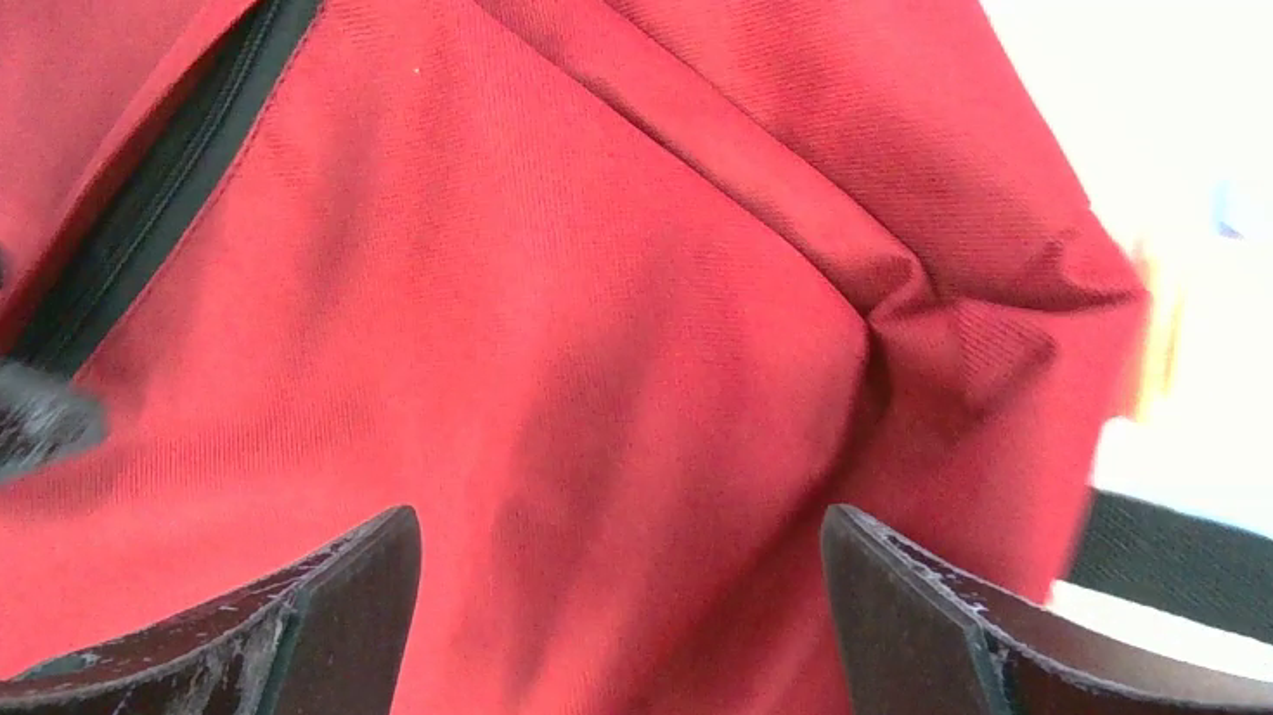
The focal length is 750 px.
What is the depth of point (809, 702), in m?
0.153
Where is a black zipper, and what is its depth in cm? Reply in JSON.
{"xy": [142, 224], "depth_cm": 17.4}
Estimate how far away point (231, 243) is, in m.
0.173
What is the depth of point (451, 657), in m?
0.171
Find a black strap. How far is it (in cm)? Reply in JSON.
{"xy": [1199, 570], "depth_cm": 18.6}
